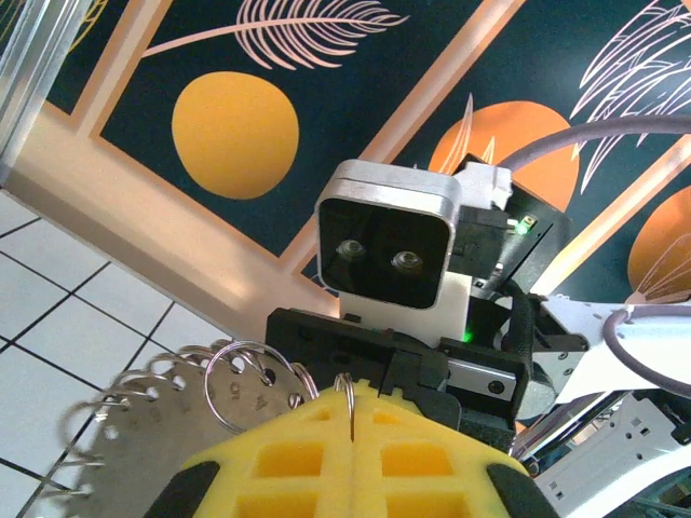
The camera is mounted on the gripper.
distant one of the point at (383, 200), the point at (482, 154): The point at (482, 154).
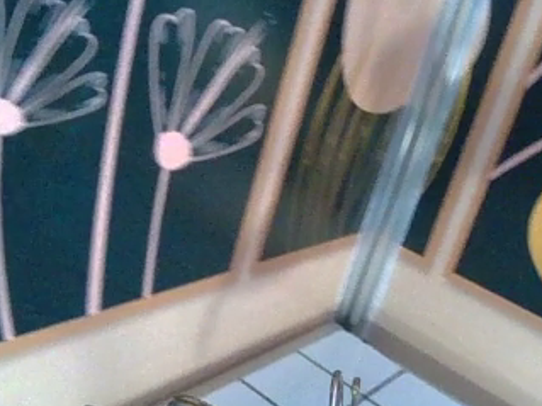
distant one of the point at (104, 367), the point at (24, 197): The point at (104, 367).
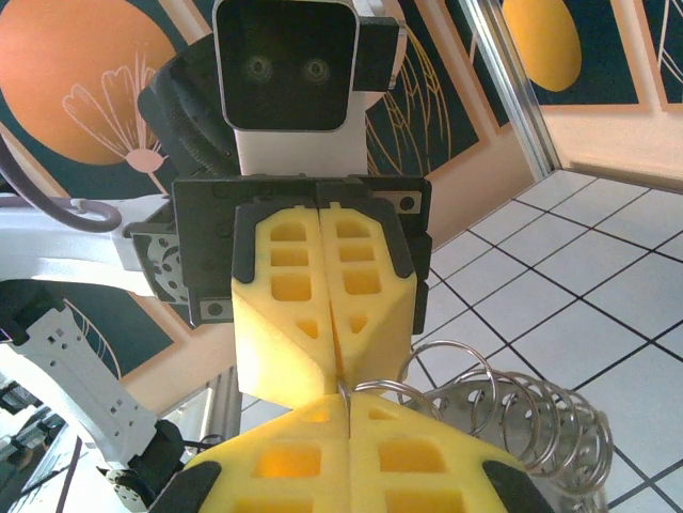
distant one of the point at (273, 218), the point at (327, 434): The point at (273, 218).
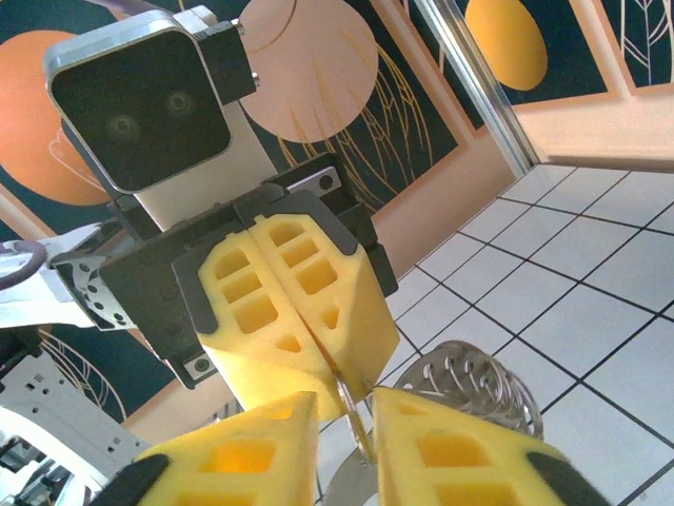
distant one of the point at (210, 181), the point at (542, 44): The point at (542, 44).
